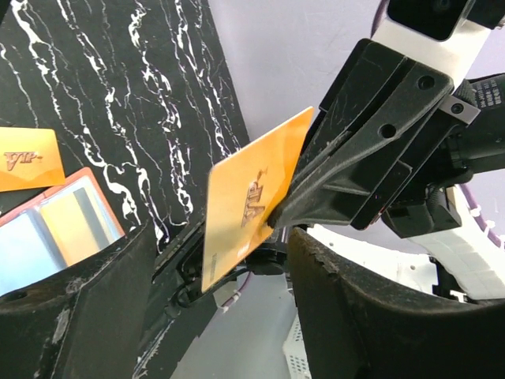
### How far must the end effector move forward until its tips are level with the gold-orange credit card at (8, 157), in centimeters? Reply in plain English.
The gold-orange credit card at (8, 157) lies ahead of the gripper tips, along the gripper axis, by 12.2 centimetres.

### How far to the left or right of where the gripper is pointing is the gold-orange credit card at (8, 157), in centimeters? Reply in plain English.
I need to move sideways to line up with the gold-orange credit card at (8, 157), and the move is 17.8 centimetres to the left.

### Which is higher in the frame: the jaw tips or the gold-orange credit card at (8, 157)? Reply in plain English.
In the frame, the gold-orange credit card at (8, 157) appears higher than the jaw tips.

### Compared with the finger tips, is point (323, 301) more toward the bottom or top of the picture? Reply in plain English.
Point (323, 301) is closer to the bottom edge than the finger tips.

